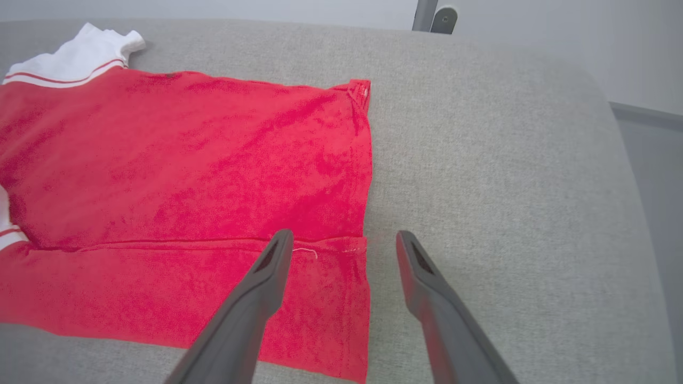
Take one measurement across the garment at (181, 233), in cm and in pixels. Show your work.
Real size ≈ 24.1 cm
Endpoints: (164, 344), (207, 76)
Apparent size = √((207 - 164)² + (344 - 76)²) = 271 px
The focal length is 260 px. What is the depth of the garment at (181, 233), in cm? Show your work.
Distance from the camera = focal length × real size / apparent size = 260 × 24.1 / 271 = 23.1 cm
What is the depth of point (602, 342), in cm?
18.4
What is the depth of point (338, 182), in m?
0.222
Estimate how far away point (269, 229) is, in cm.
20.9
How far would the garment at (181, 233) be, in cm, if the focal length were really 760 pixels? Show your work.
Distance from the camera = focal length × real size / apparent size = 760 × 24.1 / 271 = 67.6 cm
